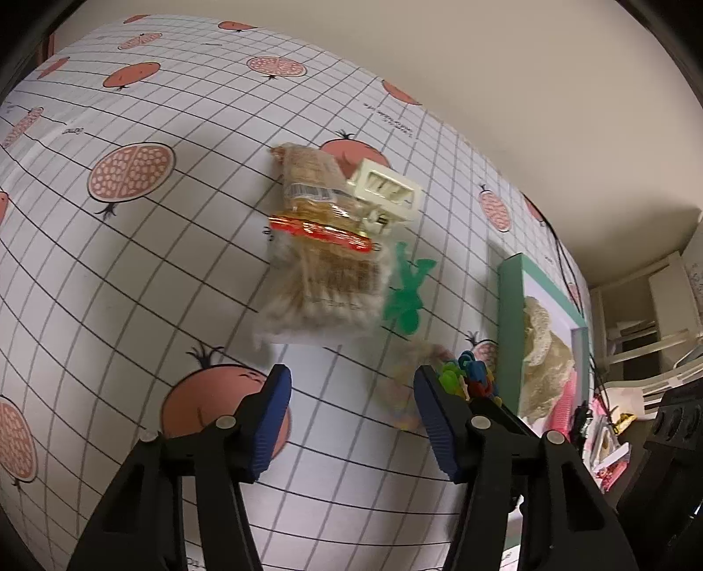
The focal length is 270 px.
From where this photo was taken, how far away is point (182,314)?
A: 13 centimeters
B: 26 centimeters
C: 6 centimeters
D: 3 centimeters
A: 13 centimeters
I'd like to know how much farther point (245,214) is than point (469,456) from where the camera is.
A: 20 centimeters
B: 4 centimeters
C: 42 centimeters
D: 9 centimeters
D: 9 centimeters
How distant is point (503,113) from point (244,131)?
A: 71 centimeters
B: 38 centimeters
C: 21 centimeters
D: 11 centimeters
B: 38 centimeters
Estimate the distance between the camera and point (568,361).
A: 26 centimeters
B: 8 centimeters
C: 18 centimeters
D: 12 centimeters
C: 18 centimeters
Tell me the distance from the viewpoint to point (164,290).
A: 20 centimeters
B: 12 centimeters
B: 12 centimeters
is point (503,113) nearer to camera compared to point (244,131)
A: No
B: Yes
A: No
How far is point (182,314) located from point (568,361)?
A: 45 centimeters
B: 29 centimeters
B: 29 centimeters
